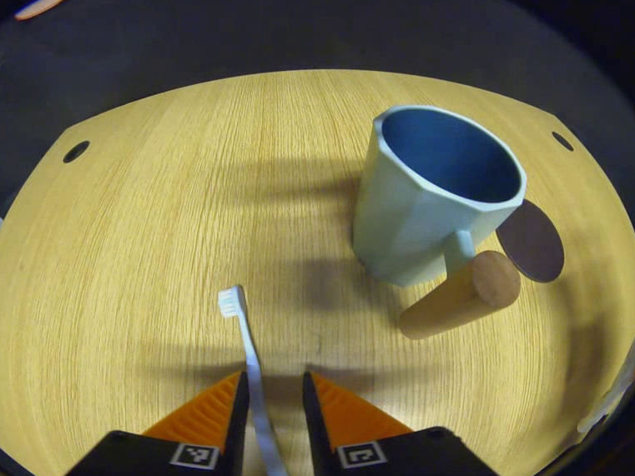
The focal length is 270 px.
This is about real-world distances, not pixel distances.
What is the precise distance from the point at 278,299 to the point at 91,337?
6.62 inches

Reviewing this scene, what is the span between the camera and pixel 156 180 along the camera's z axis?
23.6cm

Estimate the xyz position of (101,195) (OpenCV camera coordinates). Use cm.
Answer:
(-24.2, -6.3, 22.8)

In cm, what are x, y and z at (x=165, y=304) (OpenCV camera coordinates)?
(-11.2, 5.6, 16.9)

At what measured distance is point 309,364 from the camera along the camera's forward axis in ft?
0.505

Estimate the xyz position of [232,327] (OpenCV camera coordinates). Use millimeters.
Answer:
(-56, 69, 164)

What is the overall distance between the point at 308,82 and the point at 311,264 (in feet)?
1.071

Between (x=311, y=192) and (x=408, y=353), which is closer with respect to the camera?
(x=408, y=353)

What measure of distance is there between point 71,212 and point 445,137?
1.244 feet

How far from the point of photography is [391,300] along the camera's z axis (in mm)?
178

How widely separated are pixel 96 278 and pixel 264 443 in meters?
0.211

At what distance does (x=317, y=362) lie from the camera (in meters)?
0.155

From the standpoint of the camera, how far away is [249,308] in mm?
172

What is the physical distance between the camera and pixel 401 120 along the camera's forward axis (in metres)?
0.135

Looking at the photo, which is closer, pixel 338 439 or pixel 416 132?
pixel 338 439

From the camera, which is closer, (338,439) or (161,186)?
(338,439)

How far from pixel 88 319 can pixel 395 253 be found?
9.83 inches

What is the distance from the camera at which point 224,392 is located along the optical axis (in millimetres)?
110

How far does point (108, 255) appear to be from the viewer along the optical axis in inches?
7.43

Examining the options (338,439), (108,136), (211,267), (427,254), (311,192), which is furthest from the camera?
(108,136)

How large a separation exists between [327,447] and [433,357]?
11.9 cm

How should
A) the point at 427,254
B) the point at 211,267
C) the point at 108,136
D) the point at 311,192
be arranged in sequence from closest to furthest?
the point at 427,254 → the point at 211,267 → the point at 311,192 → the point at 108,136

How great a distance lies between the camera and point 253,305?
173mm
